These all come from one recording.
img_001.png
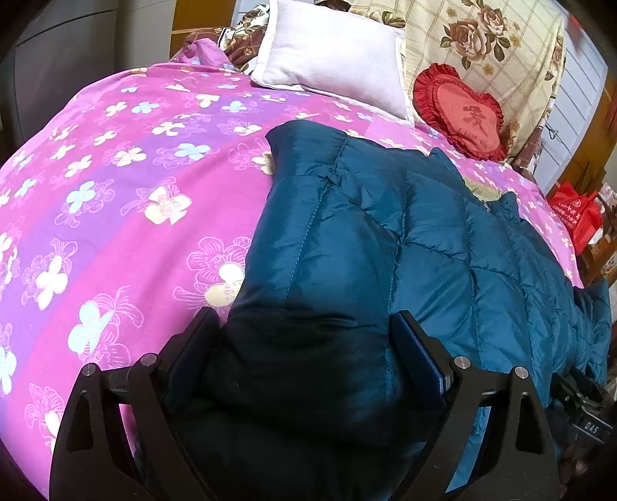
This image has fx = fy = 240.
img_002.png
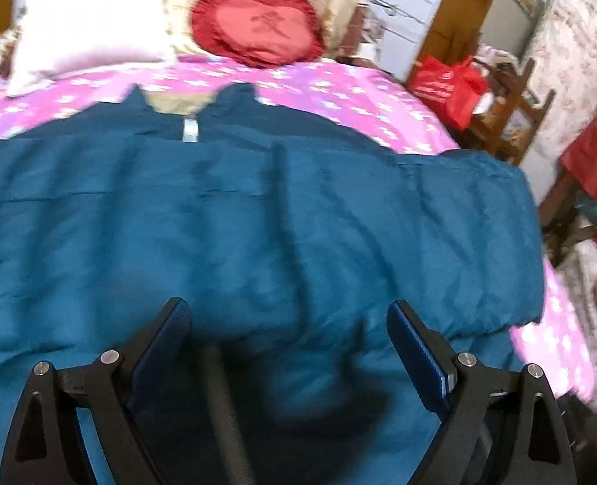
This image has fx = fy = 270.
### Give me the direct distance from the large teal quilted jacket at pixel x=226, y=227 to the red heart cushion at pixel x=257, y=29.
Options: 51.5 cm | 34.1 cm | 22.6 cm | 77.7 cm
77.7 cm

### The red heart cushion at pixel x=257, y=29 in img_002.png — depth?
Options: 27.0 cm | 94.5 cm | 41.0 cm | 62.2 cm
62.2 cm

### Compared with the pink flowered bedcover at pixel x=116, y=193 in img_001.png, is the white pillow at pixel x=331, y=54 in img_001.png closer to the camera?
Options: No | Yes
No

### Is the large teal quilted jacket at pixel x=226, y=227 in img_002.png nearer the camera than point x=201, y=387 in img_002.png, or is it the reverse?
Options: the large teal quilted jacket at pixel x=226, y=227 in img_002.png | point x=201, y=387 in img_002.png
point x=201, y=387 in img_002.png

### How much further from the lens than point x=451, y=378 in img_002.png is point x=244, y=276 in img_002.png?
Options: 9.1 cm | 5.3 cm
9.1 cm

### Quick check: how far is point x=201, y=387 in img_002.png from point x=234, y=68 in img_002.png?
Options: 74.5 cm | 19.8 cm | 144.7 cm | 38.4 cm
74.5 cm

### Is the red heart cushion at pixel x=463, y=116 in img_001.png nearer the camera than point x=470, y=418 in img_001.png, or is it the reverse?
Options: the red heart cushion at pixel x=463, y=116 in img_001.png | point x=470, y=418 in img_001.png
point x=470, y=418 in img_001.png

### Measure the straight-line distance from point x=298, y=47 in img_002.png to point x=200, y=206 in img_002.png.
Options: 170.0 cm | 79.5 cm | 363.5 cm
79.5 cm

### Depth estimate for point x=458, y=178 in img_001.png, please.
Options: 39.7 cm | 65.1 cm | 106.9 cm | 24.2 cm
24.2 cm

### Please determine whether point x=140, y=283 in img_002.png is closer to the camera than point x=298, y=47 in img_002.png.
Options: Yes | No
Yes

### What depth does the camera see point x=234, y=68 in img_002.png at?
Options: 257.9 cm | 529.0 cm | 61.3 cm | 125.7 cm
61.3 cm

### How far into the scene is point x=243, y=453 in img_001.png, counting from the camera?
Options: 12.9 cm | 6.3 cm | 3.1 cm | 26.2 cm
6.3 cm

